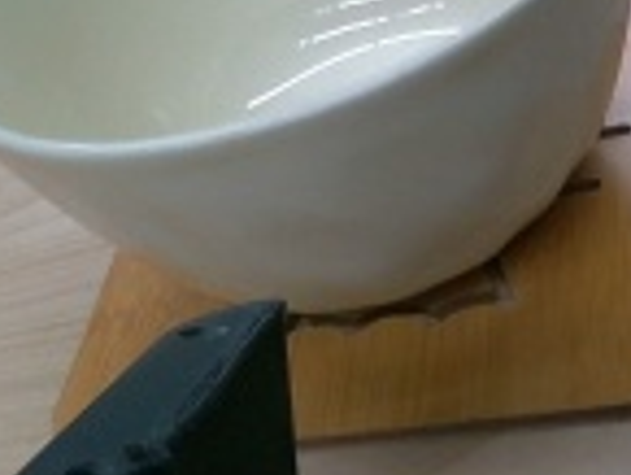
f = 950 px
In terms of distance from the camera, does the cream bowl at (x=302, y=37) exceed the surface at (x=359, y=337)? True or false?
true
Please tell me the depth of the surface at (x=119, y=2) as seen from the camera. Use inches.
8.4 inches
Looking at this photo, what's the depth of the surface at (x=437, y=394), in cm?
16.8 centimeters
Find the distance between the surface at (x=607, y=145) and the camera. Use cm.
19.2 centimeters
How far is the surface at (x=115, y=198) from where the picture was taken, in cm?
14.6 centimeters
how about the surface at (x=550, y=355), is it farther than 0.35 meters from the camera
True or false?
false
